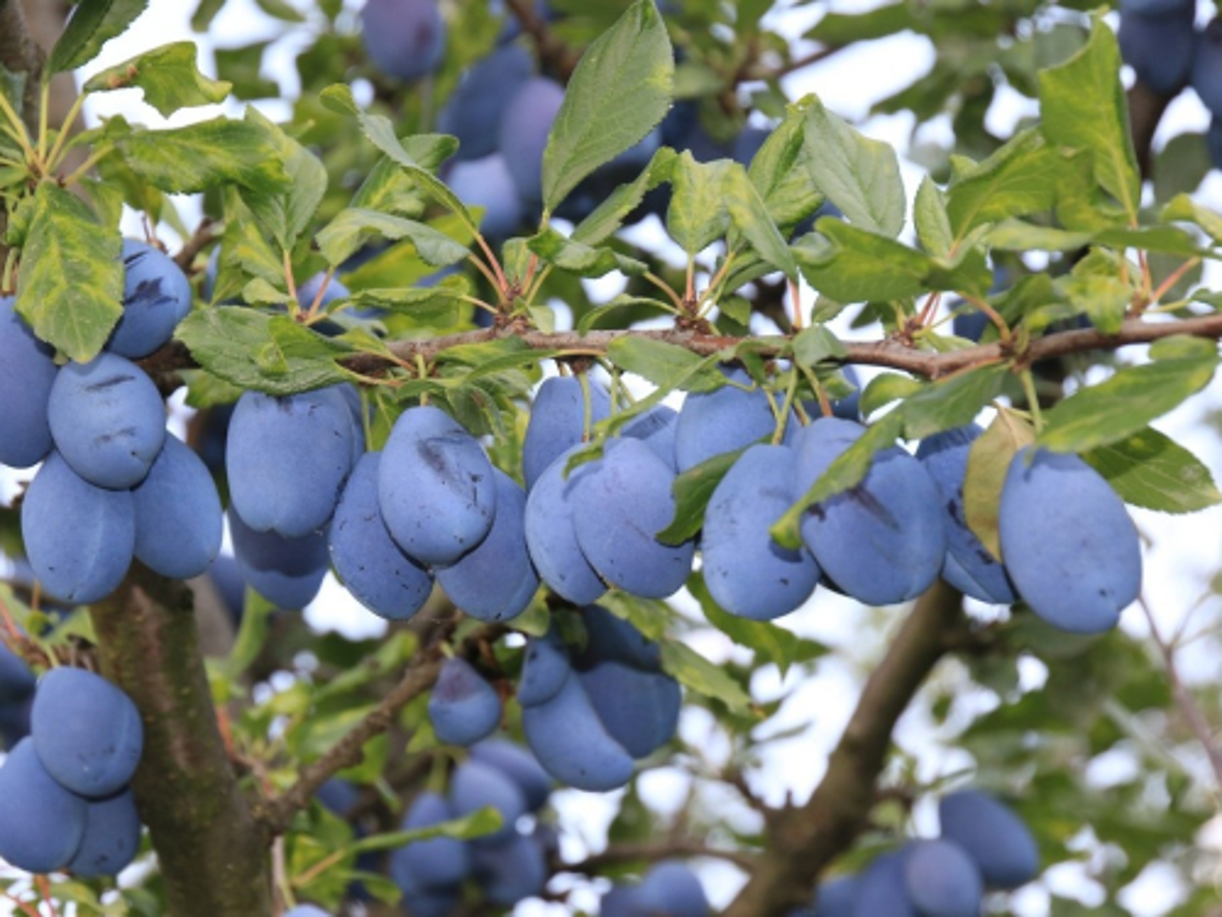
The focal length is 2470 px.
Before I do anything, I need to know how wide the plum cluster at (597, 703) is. 5.2cm
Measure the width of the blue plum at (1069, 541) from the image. 2.7cm
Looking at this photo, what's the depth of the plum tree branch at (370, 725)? 72.9cm
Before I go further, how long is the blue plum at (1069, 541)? 4.1cm
